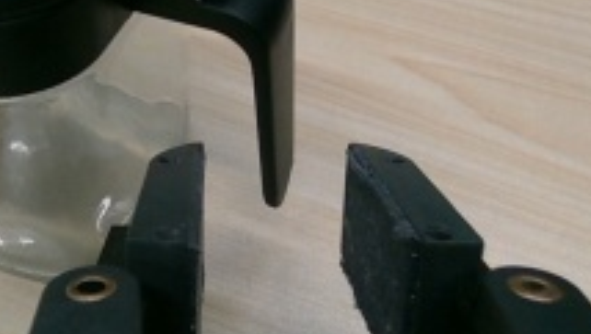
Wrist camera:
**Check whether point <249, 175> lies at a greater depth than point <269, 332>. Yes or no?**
yes

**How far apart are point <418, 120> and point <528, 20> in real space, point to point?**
7.4 cm

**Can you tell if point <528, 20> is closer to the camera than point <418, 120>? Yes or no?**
no

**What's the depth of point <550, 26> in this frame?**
23.4 cm

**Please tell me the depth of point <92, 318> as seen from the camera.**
6.1 cm

